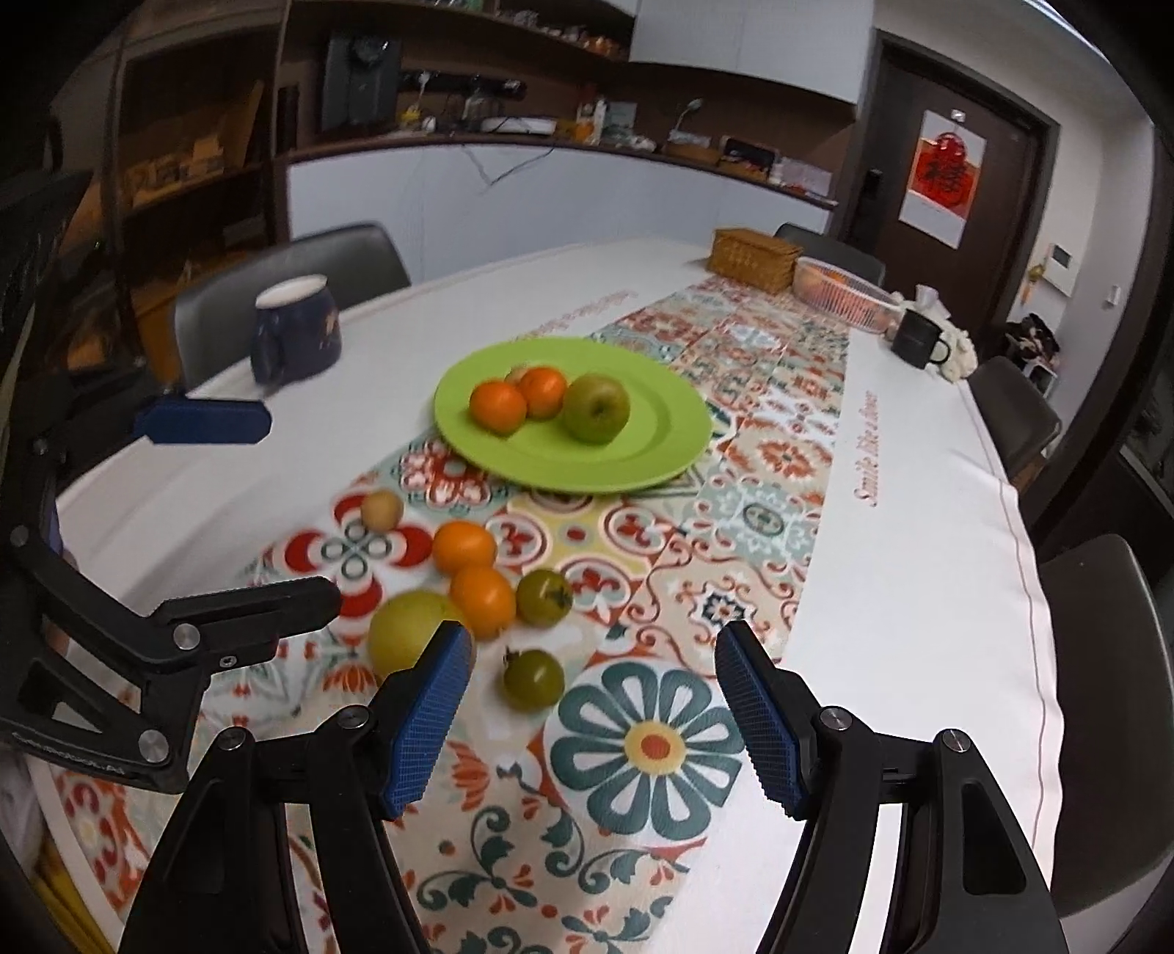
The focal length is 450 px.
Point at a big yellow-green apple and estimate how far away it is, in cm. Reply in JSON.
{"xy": [412, 632], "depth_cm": 16.7}
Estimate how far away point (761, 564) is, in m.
0.278
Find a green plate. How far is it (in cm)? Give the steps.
Position in the image: (646, 448)
Edges: (432, 406), (712, 424)
Span in pixels = √((712 - 432)² + (424 - 406)²) = 281 px
Physical span ≈ 21.7 cm
Distance = focal length · physical span / span in pixels = 450 · 21.7 / 281 = 34.8 cm
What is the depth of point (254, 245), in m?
0.855
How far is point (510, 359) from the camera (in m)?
0.394
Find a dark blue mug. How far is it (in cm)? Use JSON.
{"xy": [298, 331], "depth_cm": 33.1}
